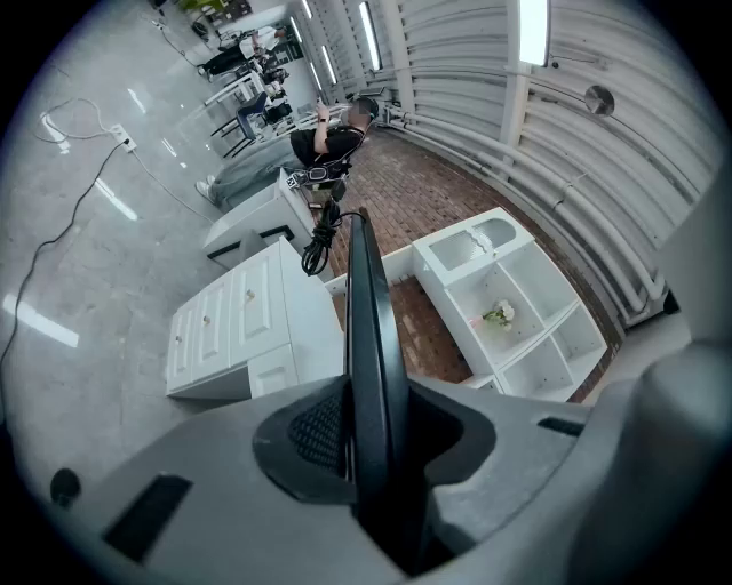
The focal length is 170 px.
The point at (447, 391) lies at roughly 3.1 in from the camera.
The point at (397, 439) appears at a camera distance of 2.9 in.
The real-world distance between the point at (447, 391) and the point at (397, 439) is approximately 1.5 in.
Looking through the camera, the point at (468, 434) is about 1.8 in away.
